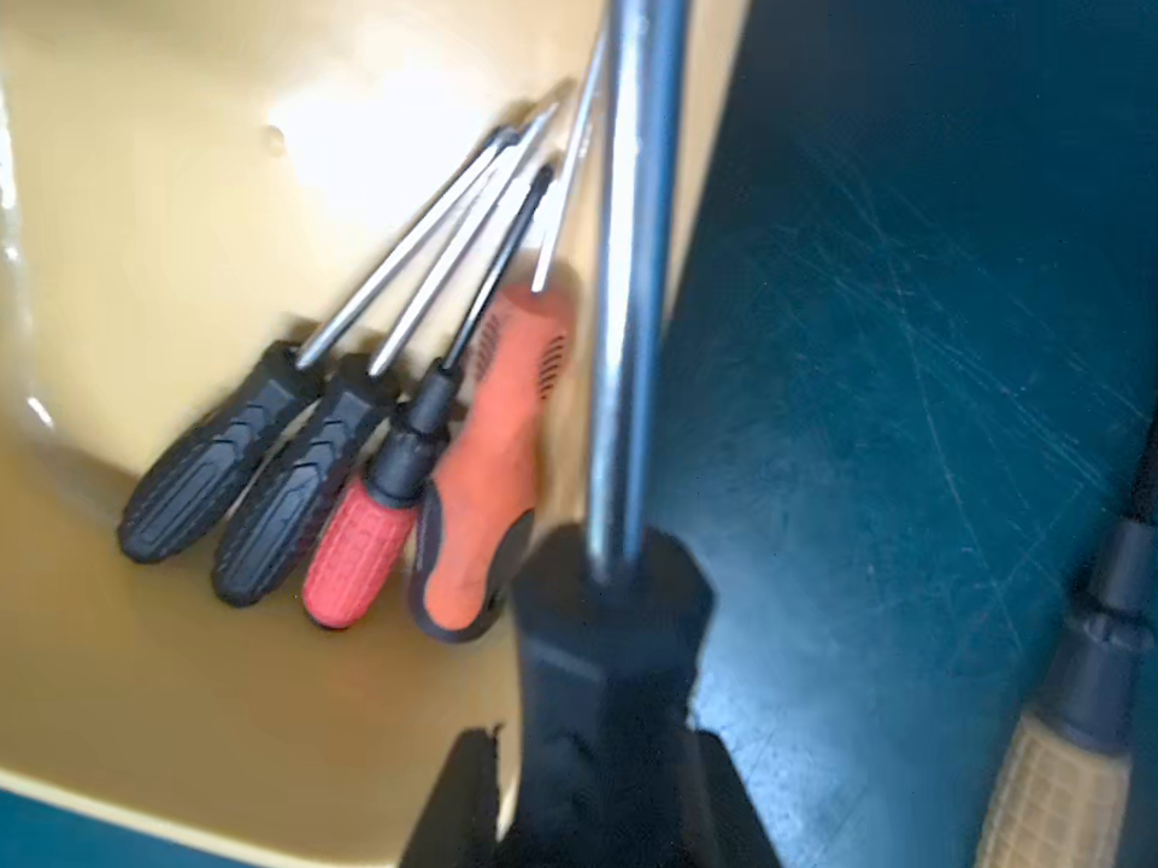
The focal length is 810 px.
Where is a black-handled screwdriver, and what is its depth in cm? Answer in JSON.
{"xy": [288, 502], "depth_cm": 18.3}
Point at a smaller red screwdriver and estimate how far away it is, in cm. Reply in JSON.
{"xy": [377, 511], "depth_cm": 17.7}
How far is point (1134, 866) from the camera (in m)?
0.167
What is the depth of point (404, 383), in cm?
18.3
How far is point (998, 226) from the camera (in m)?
0.165
